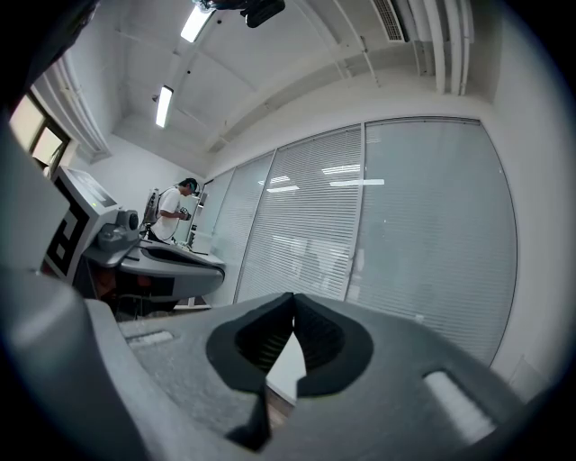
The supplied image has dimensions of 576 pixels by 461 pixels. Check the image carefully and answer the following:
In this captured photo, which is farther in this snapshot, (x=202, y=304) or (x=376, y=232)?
(x=202, y=304)

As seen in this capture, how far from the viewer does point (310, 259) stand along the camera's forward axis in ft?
3.294

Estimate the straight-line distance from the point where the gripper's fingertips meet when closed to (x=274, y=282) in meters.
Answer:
1.119

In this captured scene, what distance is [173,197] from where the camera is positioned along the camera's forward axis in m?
1.389

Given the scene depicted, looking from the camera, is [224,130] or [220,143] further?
[220,143]

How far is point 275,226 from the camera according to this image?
132.4 cm

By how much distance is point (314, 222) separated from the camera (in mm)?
1083

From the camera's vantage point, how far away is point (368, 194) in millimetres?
890

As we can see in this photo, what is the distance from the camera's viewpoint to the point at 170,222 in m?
1.423

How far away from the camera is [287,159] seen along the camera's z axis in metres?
1.564

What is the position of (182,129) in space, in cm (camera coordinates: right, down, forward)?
(-312.7, -287.4, 288.0)

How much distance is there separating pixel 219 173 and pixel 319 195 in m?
2.935

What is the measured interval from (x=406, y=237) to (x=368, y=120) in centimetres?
115.7

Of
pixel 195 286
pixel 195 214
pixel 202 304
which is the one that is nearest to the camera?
pixel 195 286

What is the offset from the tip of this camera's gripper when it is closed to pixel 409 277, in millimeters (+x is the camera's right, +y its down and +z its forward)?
(698, 238, 488)

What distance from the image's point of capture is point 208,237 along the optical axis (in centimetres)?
184.0

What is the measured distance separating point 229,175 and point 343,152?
7.639ft

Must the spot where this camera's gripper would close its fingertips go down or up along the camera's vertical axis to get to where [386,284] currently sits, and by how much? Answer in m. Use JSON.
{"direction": "down", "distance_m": 0.285}

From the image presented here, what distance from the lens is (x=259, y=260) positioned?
1316 mm

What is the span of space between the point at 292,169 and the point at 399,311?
1530 millimetres

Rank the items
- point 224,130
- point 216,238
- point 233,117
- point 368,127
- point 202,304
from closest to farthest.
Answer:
point 368,127
point 202,304
point 216,238
point 233,117
point 224,130

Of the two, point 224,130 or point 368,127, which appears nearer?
point 368,127

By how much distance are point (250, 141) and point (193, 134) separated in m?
2.459

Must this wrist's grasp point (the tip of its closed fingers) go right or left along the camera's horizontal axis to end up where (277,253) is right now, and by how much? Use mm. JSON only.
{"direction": "left", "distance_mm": 90}

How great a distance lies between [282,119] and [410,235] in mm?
2495

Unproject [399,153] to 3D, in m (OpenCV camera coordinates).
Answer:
(0.861, -0.569, 0.809)

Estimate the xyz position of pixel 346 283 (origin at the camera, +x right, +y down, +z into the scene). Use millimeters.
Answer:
(364, 357, 785)
